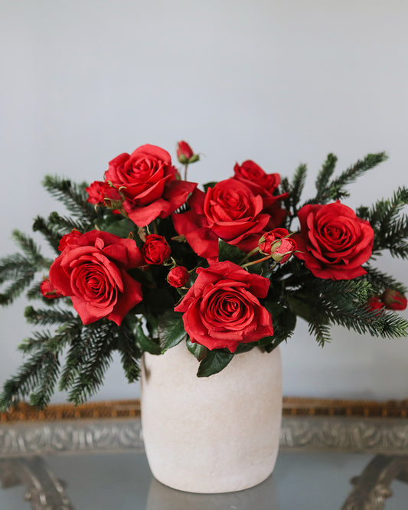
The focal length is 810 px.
Can the hand, opened 4 inches, get around the cream ceramic vase?
Answer:
no
Could you estimate how far the evergreen sprig @ <343, 178> is from the camera (inches)?
Answer:
40.9 inches
The blooming red rose @ <226, 307> less wide than 1.4 inches?
Answer:
no
